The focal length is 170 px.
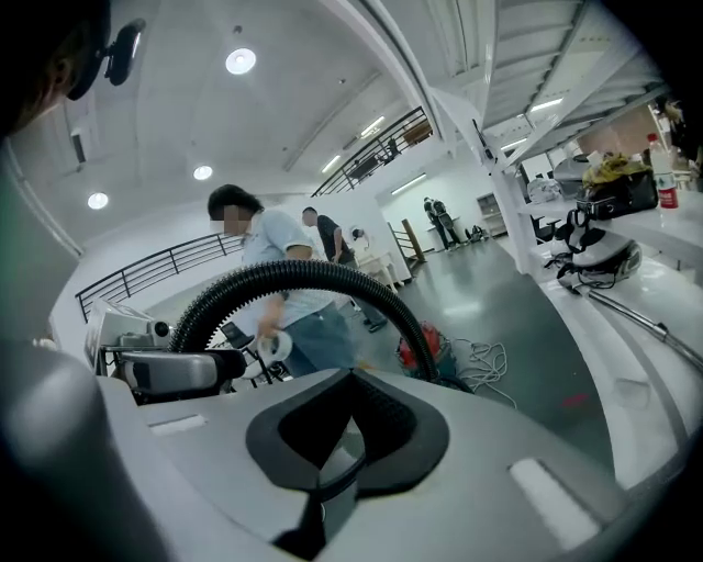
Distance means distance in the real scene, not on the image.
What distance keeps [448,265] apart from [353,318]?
222.4cm

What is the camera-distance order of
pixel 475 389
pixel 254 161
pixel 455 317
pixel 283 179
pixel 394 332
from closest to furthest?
pixel 475 389 → pixel 455 317 → pixel 394 332 → pixel 254 161 → pixel 283 179

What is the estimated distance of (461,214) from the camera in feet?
13.637

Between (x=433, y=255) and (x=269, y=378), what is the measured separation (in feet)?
16.304

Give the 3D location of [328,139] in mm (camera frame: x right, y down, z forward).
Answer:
(-842, -5524, 5116)

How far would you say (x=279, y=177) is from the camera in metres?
5.677

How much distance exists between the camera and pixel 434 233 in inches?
182.16

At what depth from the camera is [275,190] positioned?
561.3cm

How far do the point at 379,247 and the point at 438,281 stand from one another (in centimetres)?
136.6

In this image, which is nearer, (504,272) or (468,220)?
(504,272)

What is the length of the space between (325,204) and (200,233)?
4.005 meters

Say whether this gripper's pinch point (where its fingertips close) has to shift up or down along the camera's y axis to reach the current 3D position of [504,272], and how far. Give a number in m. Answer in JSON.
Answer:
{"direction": "up", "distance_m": 0.209}

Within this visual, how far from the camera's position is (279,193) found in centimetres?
577.6

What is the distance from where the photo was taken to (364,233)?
11.181 feet

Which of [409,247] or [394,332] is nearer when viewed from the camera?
[394,332]

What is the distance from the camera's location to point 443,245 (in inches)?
180.31

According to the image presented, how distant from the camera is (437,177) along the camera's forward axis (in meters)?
4.131

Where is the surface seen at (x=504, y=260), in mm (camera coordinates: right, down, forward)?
(2286, -362, 1945)

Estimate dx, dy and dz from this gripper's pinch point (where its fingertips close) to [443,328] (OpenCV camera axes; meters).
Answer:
(0.885, 0.366, 1.337)

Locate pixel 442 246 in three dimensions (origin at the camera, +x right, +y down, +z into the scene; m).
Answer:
(2.764, -1.174, 4.623)

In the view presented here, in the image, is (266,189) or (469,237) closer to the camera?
(469,237)

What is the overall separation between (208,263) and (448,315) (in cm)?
574.0

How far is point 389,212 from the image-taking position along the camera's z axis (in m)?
5.192

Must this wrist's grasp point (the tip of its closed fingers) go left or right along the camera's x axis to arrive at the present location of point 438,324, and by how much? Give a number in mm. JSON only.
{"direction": "right", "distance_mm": 895}

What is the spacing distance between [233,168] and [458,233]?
25.200ft

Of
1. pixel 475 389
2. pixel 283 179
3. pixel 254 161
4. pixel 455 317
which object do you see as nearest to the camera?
pixel 475 389

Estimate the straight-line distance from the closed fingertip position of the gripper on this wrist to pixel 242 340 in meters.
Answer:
3.862
